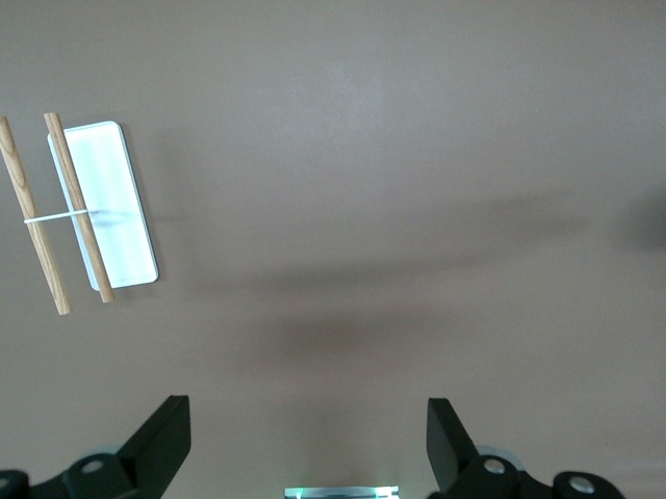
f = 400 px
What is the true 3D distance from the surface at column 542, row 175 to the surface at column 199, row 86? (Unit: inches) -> 20.0 inches
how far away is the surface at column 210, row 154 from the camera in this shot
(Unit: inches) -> 23.1 inches
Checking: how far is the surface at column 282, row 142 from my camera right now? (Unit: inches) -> 22.9 inches
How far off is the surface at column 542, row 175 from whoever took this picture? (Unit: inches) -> 22.9 inches
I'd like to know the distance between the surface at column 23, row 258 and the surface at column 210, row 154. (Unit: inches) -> 13.5 inches
